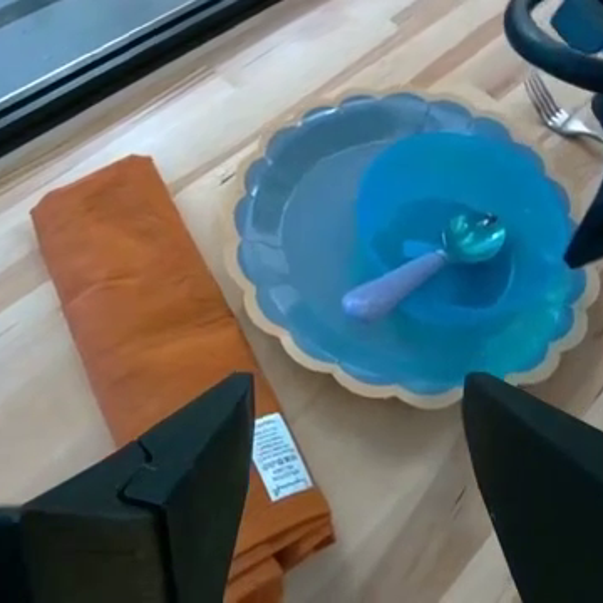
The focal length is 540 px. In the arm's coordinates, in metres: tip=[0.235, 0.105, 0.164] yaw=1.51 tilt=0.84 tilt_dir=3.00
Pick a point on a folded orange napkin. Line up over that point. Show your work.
Folded orange napkin: pixel (134, 319)
Going straight down, the gripper lands at: (315, 509)
Offset right in the picture ≈ -0.094 m
Offset up in the picture ≈ 0.091 m
Picture right, in the arm's axes = (cos(yaw), sin(yaw)) = (cos(1.51), sin(1.51)) = (0.061, 0.998)
Picture up, in the arm's axes = (-sin(yaw), cos(yaw)) = (-0.998, 0.061)
Move = offset right × picture right + offset up × picture up = -0.094 × (0.061, 0.998) + 0.091 × (-0.998, 0.061) = (-0.097, -0.088) m
Target = tip + move = (0.235, 0.105) + (-0.097, -0.088) = (0.138, 0.017) m
Distance to move = √((-0.097)² + (-0.088)²) = 0.131 m
Lined up already (within 0.02 m)? 0.131 ≥ 0.02, so no
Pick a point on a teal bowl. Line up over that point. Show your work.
Teal bowl: pixel (421, 178)
Going straight down, the gripper lands at: (315, 509)
Offset right in the picture ≈ 0.070 m
Offset up in the picture ≈ 0.206 m
Picture right, in the arm's axes = (cos(yaw), sin(yaw)) = (cos(1.51), sin(1.51)) = (0.061, 0.998)
Picture up, in the arm's axes = (-sin(yaw), cos(yaw)) = (-0.998, 0.061)
Move = offset right × picture right + offset up × picture up = 0.070 × (0.061, 0.998) + 0.206 × (-0.998, 0.061) = (-0.201, 0.082) m
Target = tip + move = (0.235, 0.105) + (-0.201, 0.082) = (0.034, 0.187) m
Distance to move = √((-0.201)² + 0.082²) = 0.217 m
Lined up already (within 0.02 m)? 0.217 ≥ 0.02, so no
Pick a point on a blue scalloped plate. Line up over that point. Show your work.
Blue scalloped plate: pixel (285, 201)
Going straight down, the gripper lands at: (315, 509)
Offset right in the picture ≈ -0.018 m
Offset up in the picture ≈ 0.188 m
Picture right, in the arm's axes = (cos(yaw), sin(yaw)) = (cos(1.51), sin(1.51)) = (0.061, 0.998)
Picture up, in the arm's axes = (-sin(yaw), cos(yaw)) = (-0.998, 0.061)
Move = offset right × picture right + offset up × picture up = -0.018 × (0.061, 0.998) + 0.188 × (-0.998, 0.061) = (-0.189, -0.006) m
Target = tip + move = (0.235, 0.105) + (-0.189, -0.006) = (0.046, 0.099) m
Distance to move = √((-0.189)² + (-0.006)²) = 0.189 m
Lined up already (within 0.02 m)? 0.189 ≥ 0.02, so no
